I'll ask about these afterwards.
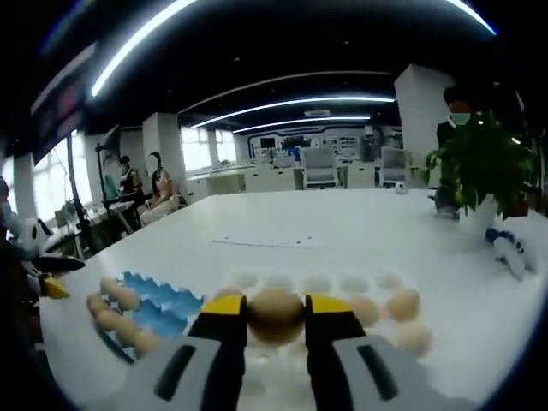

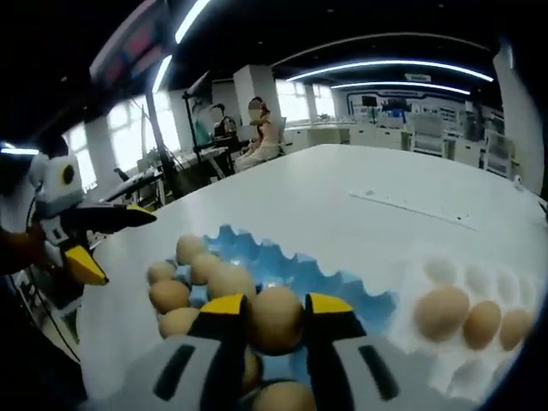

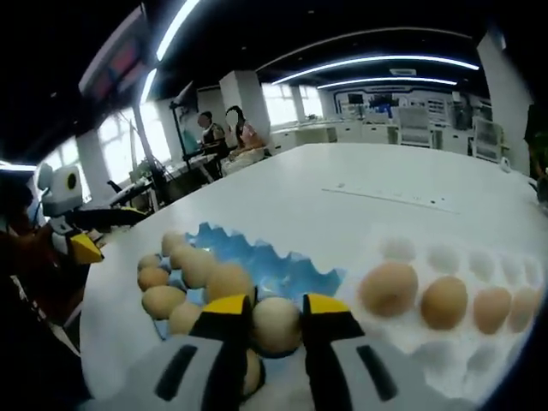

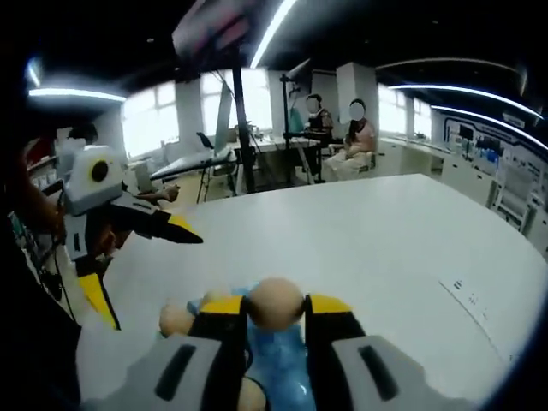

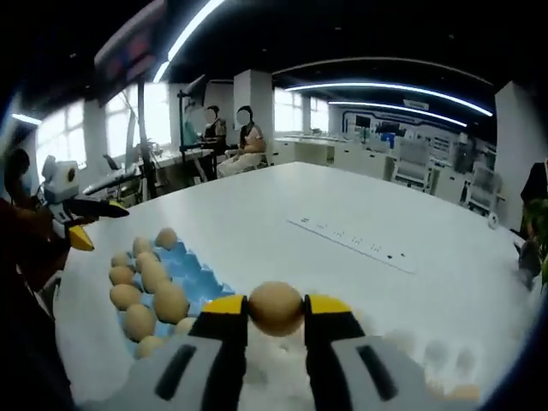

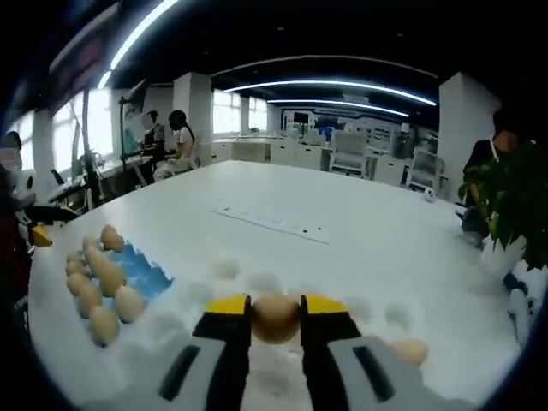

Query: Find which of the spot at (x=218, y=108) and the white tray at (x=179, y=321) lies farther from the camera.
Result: The spot at (x=218, y=108)
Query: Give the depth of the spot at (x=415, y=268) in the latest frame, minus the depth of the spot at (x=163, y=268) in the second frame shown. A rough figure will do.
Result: 73 millimeters
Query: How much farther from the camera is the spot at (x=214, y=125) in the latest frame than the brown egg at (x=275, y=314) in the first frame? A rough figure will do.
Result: 4641 millimeters
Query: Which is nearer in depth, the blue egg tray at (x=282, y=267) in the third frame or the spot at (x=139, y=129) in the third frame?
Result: The blue egg tray at (x=282, y=267) in the third frame
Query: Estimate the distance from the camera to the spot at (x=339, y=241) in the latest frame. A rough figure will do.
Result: 317 millimeters
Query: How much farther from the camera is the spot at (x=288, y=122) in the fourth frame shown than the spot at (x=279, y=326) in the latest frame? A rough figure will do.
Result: 1432 millimeters
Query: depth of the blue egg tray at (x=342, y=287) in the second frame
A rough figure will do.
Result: 136 millimeters
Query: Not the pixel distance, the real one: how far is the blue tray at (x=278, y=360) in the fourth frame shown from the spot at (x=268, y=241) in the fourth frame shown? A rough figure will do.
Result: 213 millimeters
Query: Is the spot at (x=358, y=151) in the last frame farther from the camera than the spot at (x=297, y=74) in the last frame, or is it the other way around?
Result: The spot at (x=297, y=74) in the last frame
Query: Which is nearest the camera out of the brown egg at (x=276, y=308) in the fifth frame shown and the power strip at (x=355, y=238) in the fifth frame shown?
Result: The brown egg
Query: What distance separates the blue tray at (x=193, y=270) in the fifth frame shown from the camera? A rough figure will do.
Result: 227 millimeters
